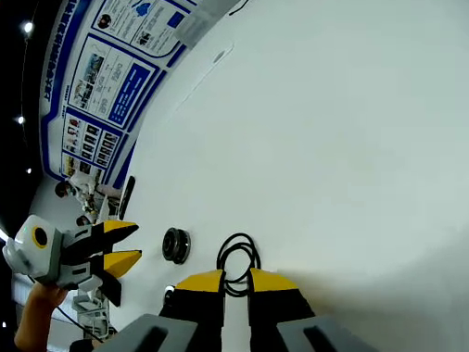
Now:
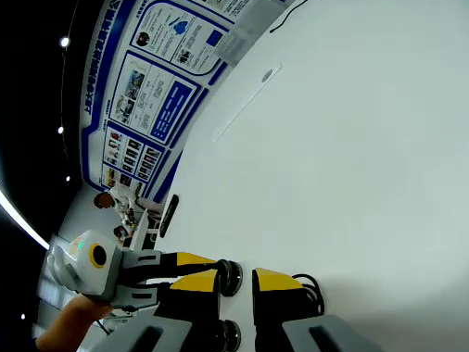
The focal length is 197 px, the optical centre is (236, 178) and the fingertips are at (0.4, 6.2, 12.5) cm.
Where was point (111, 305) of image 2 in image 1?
[58, 285]
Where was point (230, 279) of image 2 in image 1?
[178, 246]
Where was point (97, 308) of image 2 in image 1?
[50, 292]
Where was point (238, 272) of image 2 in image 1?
[186, 240]
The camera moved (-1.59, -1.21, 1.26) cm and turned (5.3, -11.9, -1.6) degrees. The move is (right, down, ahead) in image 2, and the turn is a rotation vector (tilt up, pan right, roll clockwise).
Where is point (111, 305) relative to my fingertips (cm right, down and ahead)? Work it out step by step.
Match in image 1: (58, 285)
Lens distortion: too large to triangulate
Depth ≈ 15.4 cm
Right of the camera ≈ -14.1 cm
Down from the camera ≈ 14.3 cm
From the fingertips = (right, down, depth) - fingertips = (-14.1, 14.3, 15.4) - (0.4, 6.2, 12.5) = (-14.5, 8.1, 2.9) cm
Would closing now pinch that exact spot? no
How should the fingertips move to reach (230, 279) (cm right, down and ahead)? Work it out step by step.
Match in image 1: (178, 246)
Lens distortion: too large to triangulate
Depth ≈ 19.2 cm
Right of the camera ≈ -0.7 cm
Down from the camera ≈ 10.8 cm
From the fingertips = (right, down, depth) - fingertips = (-0.7, 10.8, 19.2) - (0.4, 6.2, 12.5) = (-1.1, 4.6, 6.7) cm
Would closing now pinch that exact spot? no
